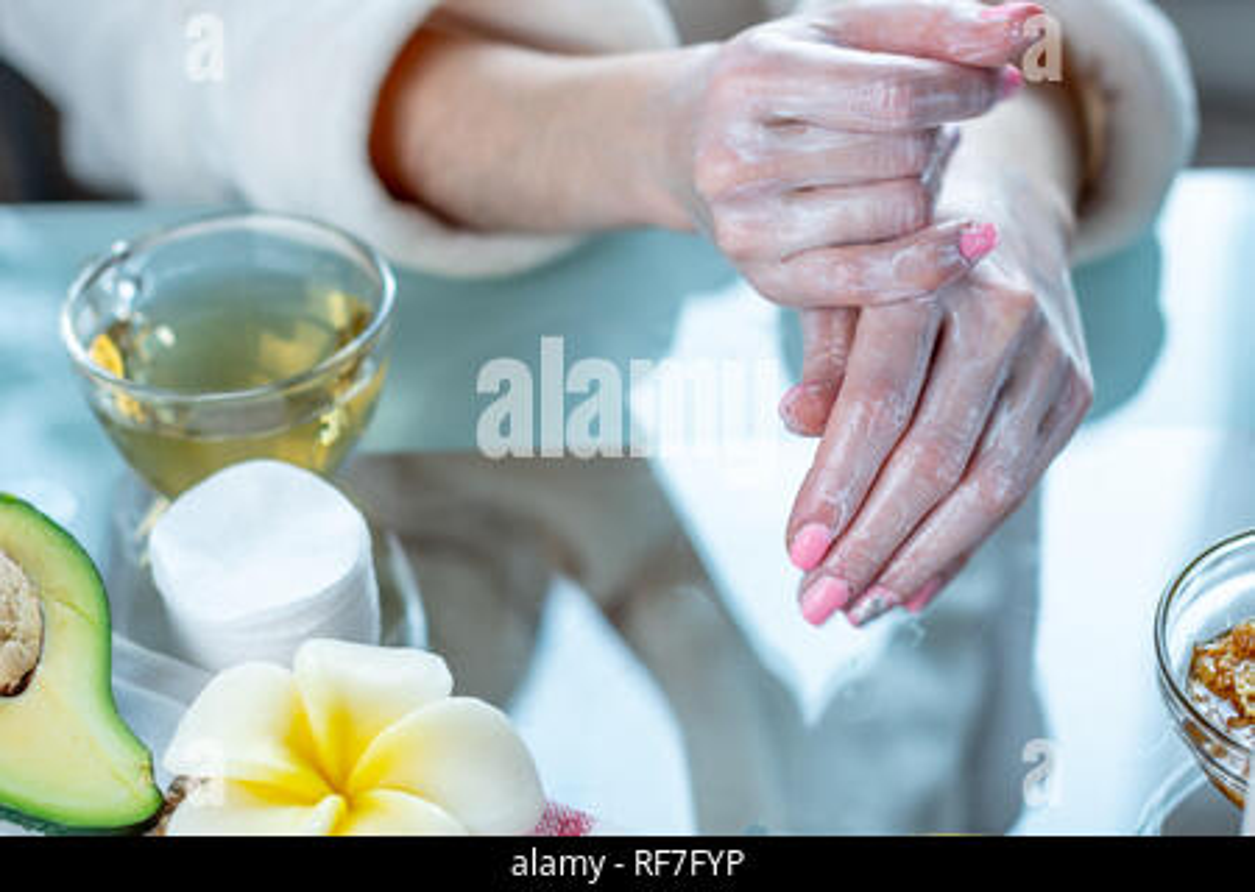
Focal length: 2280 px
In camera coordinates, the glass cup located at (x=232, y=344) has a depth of 668 mm.
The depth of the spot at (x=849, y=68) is 594 mm.
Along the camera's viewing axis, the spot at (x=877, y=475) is 614 mm out.
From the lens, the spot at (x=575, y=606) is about 620 mm away.
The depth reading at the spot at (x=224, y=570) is 565 mm.
